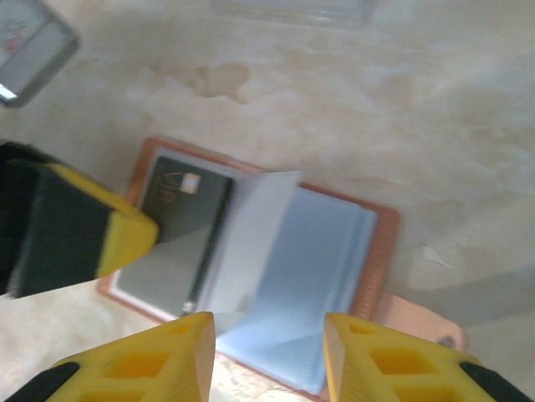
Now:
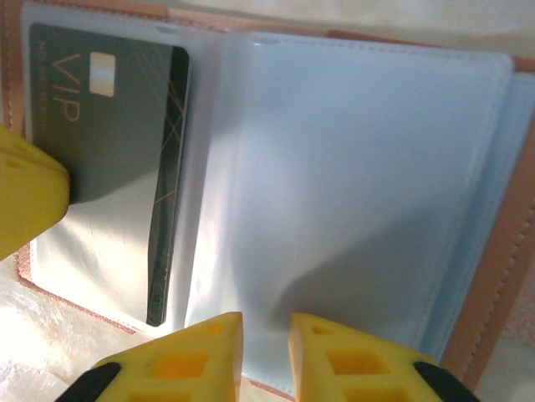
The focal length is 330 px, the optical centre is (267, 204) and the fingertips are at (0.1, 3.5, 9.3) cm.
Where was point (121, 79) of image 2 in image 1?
[198, 187]
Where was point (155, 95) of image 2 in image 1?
[214, 197]
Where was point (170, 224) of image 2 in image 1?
[210, 258]
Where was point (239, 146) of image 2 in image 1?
[251, 223]
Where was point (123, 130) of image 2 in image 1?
[194, 210]
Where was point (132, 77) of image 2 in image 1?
[204, 187]
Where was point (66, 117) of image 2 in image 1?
[164, 200]
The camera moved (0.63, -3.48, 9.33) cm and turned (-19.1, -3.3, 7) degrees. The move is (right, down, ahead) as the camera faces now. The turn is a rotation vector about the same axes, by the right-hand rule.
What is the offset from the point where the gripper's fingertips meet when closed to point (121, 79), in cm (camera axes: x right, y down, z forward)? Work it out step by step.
Match in image 1: (198, 187)
Lens distortion: small
With the camera's turn undone = (198, 187) rotated by (19.1, 3.3, -7) degrees = (205, 80)
Parallax in x = 205 − 121 = 84 px
Pixels from centre = 205 − 267 = -62 px
Depth = (focal length × move right − pixels from centre × move ahead) / parallax = (330 × 0.63 − (-62) × 9.33) / 84 = (207.9 − (-578.46)) / 84 = 786.36 / 84 = 9.4 cm
Right of the camera = (x − centre x) × depth / focal length = (121 − 267) × 9.4 / 330 = -4.2 cm
Down from the camera = (y − centre y) × depth / focal length = (79 − 204) × 9.4 / 330 = -3.6 cm
From the fingertips = (right, down, depth) − fingertips = (-4.2, -3.6, 9.4) − (0.1, 3.5, 9.3) = (-4.3, -7.1, 0.1) cm
Between the fingers? no
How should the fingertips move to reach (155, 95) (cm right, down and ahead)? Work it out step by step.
Match in image 1: (214, 197)
Lens distortion: small
With the camera's turn undone = (214, 197) rotated by (19.1, 3.3, -7) degrees = (223, 89)
Parallax in x = 223 − 155 = 68 px
Pixels from centre = 223 − 267 = -44 px
Depth = (focal length × move right − pixels from centre × move ahead) / parallax = (330 × 0.63 − (-44) × 9.33) / 68 = (207.9 − (-410.52)) / 68 = 618.42 / 68 = 9.1 cm
Right of the camera = (x − centre x) × depth / focal length = (155 − 267) × 9.1 / 330 = -3.1 cm
Down from the camera = (y − centre y) × depth / focal length = (95 − 204) × 9.1 / 330 = -3.0 cm
From the fingertips = (right, down, depth) − fingertips = (-3.1, -3.0, 9.1) − (0.1, 3.5, 9.3) = (-3.2, -6.5, -0.2) cm
Between the fingers? no
